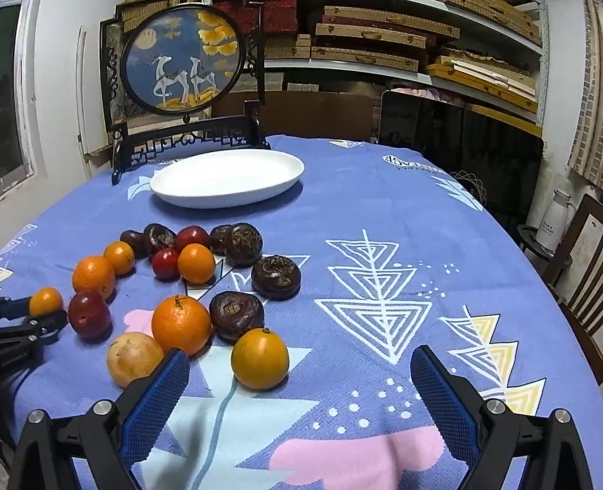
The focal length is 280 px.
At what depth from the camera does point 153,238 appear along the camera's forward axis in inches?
10.43

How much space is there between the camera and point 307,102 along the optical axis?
1.263 meters

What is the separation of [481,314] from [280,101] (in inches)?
53.37

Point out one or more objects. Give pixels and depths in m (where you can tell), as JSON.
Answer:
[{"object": "white kettle", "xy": [555, 222]}, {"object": "black stand", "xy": [186, 61], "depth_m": 0.516}, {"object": "yellow-orange fruit", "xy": [260, 358], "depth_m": 0.149}]

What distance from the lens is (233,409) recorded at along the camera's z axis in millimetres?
138

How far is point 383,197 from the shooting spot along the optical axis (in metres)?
0.434

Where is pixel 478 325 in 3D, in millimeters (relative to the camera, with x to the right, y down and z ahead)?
(161, 69, 204)

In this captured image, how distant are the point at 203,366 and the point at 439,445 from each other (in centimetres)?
16.4

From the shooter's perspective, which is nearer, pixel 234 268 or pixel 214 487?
pixel 214 487

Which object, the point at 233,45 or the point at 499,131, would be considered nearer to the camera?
the point at 233,45

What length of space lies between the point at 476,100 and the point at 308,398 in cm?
165.3

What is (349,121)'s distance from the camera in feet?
4.189

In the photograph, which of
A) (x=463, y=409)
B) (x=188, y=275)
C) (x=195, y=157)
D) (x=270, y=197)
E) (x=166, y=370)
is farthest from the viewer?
(x=195, y=157)

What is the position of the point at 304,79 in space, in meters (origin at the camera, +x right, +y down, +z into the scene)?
(0.015, -0.874, 1.270)

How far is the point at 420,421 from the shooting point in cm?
13.2

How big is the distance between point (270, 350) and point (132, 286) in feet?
0.580

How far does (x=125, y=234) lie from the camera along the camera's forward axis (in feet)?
0.886

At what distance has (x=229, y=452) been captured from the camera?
0.114m
